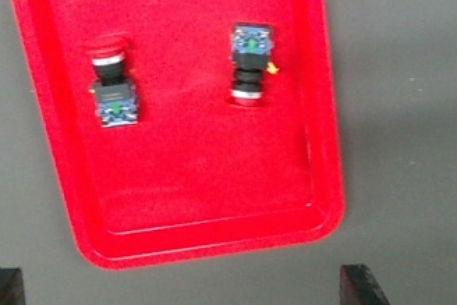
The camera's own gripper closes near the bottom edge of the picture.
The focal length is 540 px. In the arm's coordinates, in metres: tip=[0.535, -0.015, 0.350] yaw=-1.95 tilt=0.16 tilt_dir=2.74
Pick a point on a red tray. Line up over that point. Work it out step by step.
Red tray: pixel (187, 170)
Going straight down, the gripper lands at: (209, 72)
Gap right in the image ≈ -0.023 m
Gap up in the image ≈ -0.100 m
Image right, in the arm's axes = (cos(yaw), sin(yaw)) = (cos(-1.95), sin(-1.95)) = (-0.370, -0.929)
Image up, in the arm's axes = (-sin(yaw), cos(yaw)) = (0.929, -0.370)
Move = gap right · image right + gap up · image up = -0.023 · (-0.370, -0.929) + (-0.100) · (0.929, -0.370) = (-0.084, 0.058) m
Target = tip + move = (0.535, -0.015) + (-0.084, 0.058) = (0.451, 0.043) m
Length of the move = √((-0.084)² + 0.058²) = 0.102 m
Lined up before moving (within 0.02 m)? 0.102 ≥ 0.02, so no
